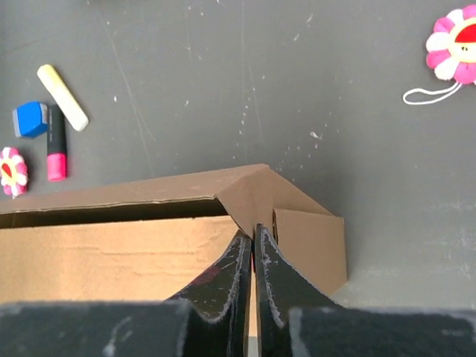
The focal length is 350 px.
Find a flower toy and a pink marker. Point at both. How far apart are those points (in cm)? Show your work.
Flower toy: pixel (474, 43), depth: about 28.3 cm
Pink marker: pixel (57, 165), depth: about 47.1 cm
Difference across the image: about 45.8 cm
Depth difference = 47.1 - 28.3 = 18.8 cm
Total distance = sqrt(difference across the image^2 + depth difference^2) = sqrt(45.8^2 + 18.8^2) = 49.5 cm
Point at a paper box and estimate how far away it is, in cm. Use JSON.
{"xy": [134, 241], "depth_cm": 19.5}
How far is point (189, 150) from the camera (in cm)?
40.7
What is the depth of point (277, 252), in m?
0.114
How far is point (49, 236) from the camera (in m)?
0.223
